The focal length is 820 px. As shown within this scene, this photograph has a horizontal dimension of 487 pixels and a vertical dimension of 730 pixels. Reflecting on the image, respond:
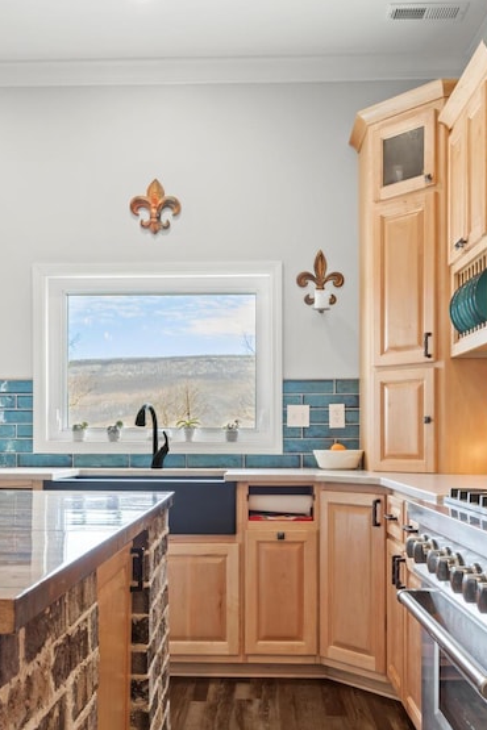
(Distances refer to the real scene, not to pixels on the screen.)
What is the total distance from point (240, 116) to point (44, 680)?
3643mm

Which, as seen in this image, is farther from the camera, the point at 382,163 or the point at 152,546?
the point at 382,163

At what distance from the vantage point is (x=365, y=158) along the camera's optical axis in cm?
401

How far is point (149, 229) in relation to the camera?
166 inches

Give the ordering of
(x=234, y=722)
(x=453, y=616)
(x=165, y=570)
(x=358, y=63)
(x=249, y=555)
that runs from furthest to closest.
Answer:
1. (x=358, y=63)
2. (x=249, y=555)
3. (x=234, y=722)
4. (x=165, y=570)
5. (x=453, y=616)

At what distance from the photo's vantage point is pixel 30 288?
167 inches

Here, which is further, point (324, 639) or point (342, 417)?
point (342, 417)

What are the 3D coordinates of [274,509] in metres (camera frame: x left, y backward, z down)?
(-0.13, -3.56, 0.63)

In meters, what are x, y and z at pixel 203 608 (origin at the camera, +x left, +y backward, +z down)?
(0.17, -3.50, 1.06)

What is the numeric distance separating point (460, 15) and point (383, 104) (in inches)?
20.7

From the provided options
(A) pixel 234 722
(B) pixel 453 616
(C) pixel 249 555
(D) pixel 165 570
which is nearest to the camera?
(B) pixel 453 616

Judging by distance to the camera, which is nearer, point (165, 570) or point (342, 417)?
point (165, 570)

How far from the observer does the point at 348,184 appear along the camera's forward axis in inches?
165

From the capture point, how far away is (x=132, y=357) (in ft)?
14.0

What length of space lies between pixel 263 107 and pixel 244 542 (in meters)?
2.19

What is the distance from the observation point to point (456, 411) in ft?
11.2

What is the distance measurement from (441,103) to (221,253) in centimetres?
128

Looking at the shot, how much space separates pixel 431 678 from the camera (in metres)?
2.17

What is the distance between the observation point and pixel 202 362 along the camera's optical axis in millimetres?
4255

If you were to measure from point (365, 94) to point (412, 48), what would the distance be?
0.30 meters

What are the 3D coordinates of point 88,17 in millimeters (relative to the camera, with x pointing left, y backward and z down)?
(694, -3764, -1550)

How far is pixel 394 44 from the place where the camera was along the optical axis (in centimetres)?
403

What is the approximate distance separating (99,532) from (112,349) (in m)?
2.97
